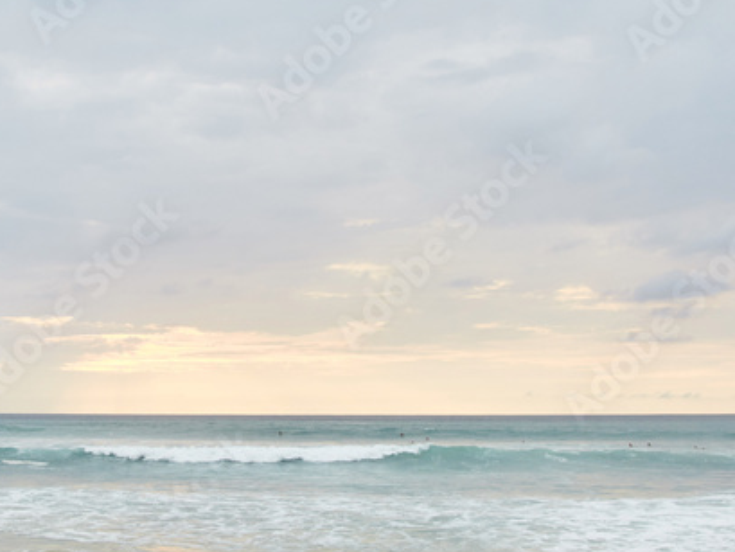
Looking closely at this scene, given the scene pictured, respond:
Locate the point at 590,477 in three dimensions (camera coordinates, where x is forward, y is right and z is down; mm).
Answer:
(29162, 6847, 6497)

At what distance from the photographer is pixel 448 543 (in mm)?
15616

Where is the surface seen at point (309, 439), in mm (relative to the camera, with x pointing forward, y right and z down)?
(56347, -3958, 10677)

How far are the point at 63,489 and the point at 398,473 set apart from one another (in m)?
12.3

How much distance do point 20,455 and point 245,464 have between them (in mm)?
9595

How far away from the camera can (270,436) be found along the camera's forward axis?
6249 cm

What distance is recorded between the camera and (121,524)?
16888 mm

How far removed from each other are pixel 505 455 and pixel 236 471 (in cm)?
1301

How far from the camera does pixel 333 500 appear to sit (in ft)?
72.0

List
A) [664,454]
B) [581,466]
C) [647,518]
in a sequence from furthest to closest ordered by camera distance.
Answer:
[664,454] → [581,466] → [647,518]

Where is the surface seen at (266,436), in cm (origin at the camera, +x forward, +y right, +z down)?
(6239, -747, 1164)

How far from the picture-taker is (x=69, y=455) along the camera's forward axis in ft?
117

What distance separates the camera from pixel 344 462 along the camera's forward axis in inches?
1412

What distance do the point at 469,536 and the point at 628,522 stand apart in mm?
3968

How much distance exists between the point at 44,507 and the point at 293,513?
5.62 meters

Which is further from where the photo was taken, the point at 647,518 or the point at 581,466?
the point at 581,466

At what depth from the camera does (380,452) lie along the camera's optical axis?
40.9m

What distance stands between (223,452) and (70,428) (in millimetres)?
37946

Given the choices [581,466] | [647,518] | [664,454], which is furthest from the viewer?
[664,454]

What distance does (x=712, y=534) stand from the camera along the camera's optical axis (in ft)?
56.1

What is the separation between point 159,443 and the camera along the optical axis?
168 ft

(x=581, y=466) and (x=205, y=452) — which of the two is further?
(x=205, y=452)
